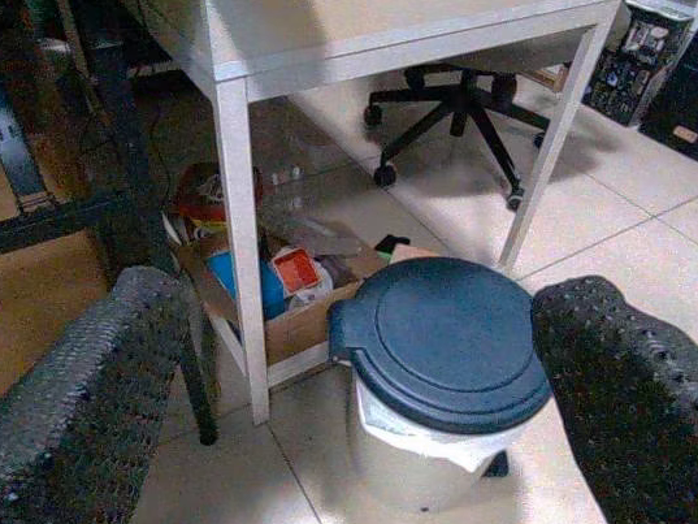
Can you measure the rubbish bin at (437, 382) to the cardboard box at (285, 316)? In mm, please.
Roughly 351 mm.
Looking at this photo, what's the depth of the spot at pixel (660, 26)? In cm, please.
Roughly 150.0 cm.
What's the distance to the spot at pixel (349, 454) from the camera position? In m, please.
Roughly 0.874 m.
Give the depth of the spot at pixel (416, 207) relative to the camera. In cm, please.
Roughly 133.9 cm.
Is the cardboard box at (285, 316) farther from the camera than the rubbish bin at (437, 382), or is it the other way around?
The cardboard box.
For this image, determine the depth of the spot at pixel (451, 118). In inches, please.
Roughly 64.1 in.
